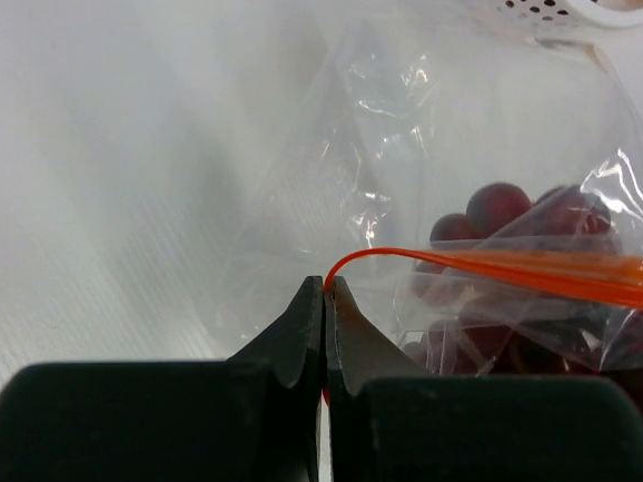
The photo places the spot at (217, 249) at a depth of 25.7 centimeters.
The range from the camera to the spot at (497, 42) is 32.4 centimeters.
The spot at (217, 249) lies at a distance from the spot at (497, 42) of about 25.8 centimeters.
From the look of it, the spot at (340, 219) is 28.4 centimeters from the camera.
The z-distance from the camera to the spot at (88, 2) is 22.9 centimeters.
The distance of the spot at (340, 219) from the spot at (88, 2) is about 18.8 centimeters.
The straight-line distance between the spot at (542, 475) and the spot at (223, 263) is 24.1 centimeters.
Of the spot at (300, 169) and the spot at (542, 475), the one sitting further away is the spot at (300, 169).
